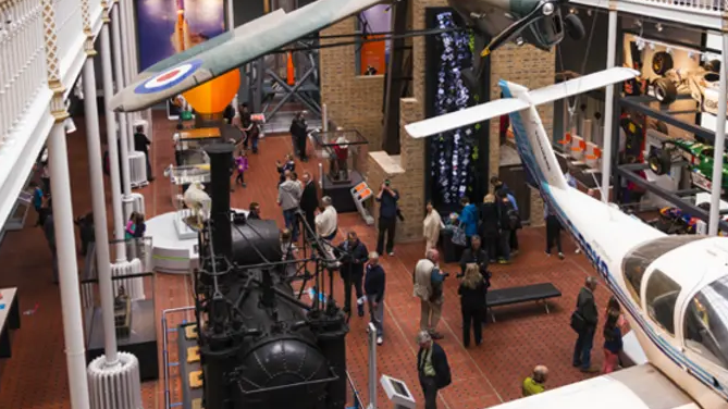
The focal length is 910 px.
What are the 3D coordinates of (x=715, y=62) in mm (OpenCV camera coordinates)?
(6760, -2731, 16850)

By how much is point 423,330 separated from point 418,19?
745cm

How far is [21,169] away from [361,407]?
702cm

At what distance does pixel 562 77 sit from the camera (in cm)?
2266

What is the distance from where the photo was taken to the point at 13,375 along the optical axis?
13928 mm

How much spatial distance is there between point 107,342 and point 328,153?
11.5m

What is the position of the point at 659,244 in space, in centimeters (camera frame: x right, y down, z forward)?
(304, 41, 911)

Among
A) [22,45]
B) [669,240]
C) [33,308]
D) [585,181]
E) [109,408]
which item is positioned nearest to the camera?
[22,45]

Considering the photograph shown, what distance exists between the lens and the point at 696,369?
798 centimetres

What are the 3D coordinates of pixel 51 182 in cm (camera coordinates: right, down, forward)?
(-269, -20, 826)

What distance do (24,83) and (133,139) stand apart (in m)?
16.9

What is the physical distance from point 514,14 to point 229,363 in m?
5.21

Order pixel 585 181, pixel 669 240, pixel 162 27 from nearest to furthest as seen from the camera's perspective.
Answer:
pixel 669 240
pixel 585 181
pixel 162 27

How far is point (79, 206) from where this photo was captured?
2205 centimetres

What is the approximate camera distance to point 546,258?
1850cm

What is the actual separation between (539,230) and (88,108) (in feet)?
40.4

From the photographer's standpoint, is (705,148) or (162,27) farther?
(162,27)

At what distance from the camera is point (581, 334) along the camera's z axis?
13.4 m

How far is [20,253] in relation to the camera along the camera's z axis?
19050mm

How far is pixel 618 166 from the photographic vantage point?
19.2 meters

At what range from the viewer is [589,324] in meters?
13.3

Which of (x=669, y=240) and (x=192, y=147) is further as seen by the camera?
(x=192, y=147)

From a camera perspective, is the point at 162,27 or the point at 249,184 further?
the point at 162,27
